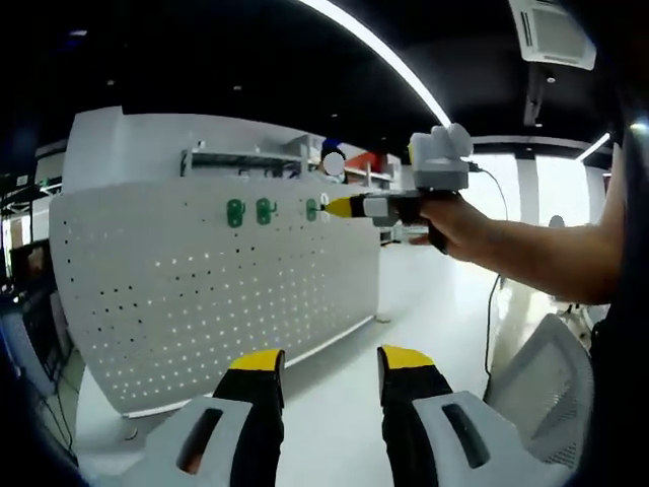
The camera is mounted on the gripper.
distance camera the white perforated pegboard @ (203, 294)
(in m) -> 0.282m
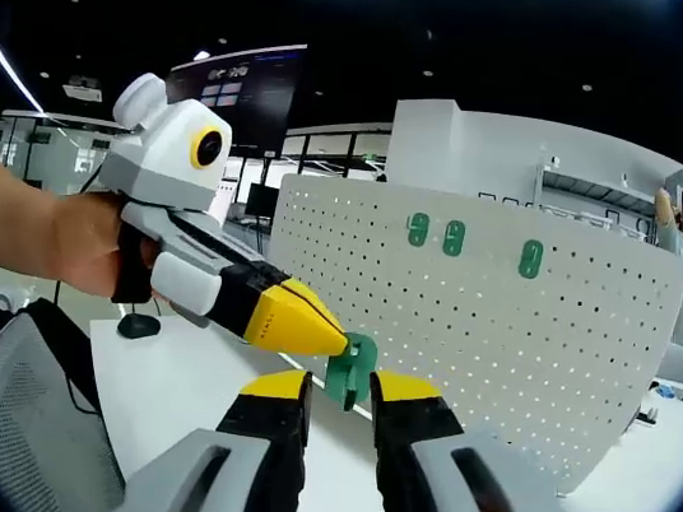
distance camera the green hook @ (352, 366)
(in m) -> 0.123m
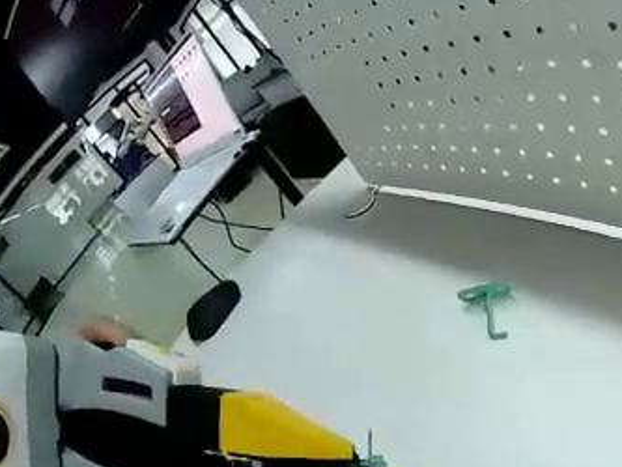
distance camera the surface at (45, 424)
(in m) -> 0.121m
